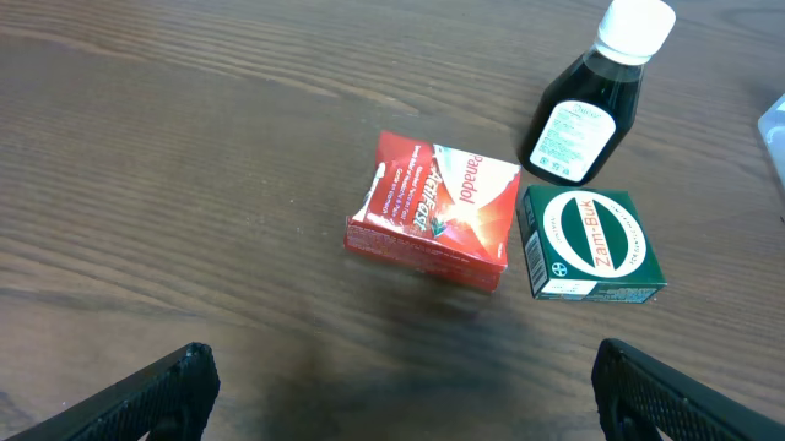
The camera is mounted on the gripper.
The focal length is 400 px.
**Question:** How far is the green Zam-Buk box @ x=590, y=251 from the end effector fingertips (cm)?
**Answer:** 15.7 cm

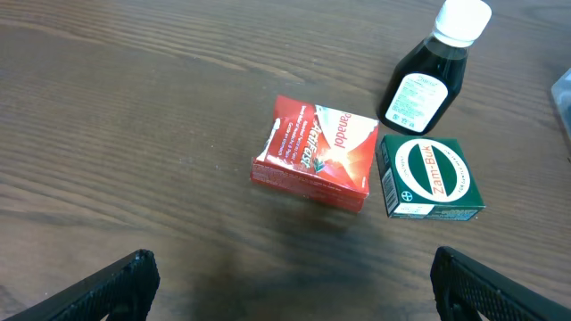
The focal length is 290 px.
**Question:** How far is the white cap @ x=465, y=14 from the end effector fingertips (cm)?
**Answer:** 19.6 cm

